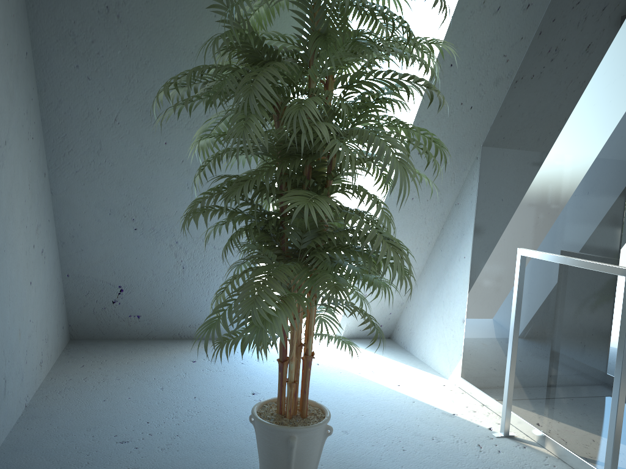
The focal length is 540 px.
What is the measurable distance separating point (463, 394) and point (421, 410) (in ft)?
1.29

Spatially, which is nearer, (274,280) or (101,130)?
(274,280)

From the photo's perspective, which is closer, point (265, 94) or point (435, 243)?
point (265, 94)

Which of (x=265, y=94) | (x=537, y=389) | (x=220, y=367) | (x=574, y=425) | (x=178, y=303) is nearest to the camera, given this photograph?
(x=265, y=94)

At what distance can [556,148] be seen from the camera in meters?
2.39

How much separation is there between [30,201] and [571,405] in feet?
8.02

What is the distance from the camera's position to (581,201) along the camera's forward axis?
7.33ft

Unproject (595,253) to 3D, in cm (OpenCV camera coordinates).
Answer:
(112, 7, 215)

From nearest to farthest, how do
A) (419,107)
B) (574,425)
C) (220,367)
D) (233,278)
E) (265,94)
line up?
(265,94) → (233,278) → (574,425) → (419,107) → (220,367)

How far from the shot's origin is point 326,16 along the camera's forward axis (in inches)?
67.7

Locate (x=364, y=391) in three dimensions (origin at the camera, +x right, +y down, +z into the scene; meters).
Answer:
(0.28, 0.85, 2.92)

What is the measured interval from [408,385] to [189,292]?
4.72ft

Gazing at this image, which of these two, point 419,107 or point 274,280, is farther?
point 419,107

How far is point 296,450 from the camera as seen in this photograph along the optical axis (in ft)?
6.02

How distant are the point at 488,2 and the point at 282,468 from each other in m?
2.13

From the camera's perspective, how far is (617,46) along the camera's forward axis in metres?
2.09

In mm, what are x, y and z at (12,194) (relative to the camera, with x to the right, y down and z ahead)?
(-1154, -154, 2082)

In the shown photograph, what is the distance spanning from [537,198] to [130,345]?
2.56m

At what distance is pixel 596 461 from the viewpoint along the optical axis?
209cm

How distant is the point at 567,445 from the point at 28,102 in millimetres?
2647

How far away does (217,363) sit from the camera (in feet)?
10.6

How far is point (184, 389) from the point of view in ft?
9.11

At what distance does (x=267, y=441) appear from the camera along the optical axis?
73.0 inches
